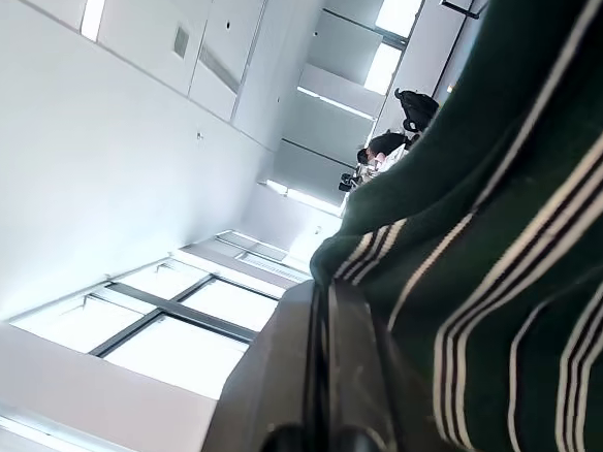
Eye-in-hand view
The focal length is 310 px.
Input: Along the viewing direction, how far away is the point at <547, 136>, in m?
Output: 0.070 meters or so.
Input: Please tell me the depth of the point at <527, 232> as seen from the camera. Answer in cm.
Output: Maybe 7.6 centimeters.
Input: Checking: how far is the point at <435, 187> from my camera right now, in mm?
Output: Roughly 83 millimeters.
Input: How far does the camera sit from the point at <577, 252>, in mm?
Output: Close to 76 millimeters.
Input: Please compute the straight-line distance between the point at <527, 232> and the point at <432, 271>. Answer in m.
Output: Estimated: 0.025 meters.
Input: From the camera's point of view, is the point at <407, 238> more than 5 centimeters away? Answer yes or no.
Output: yes
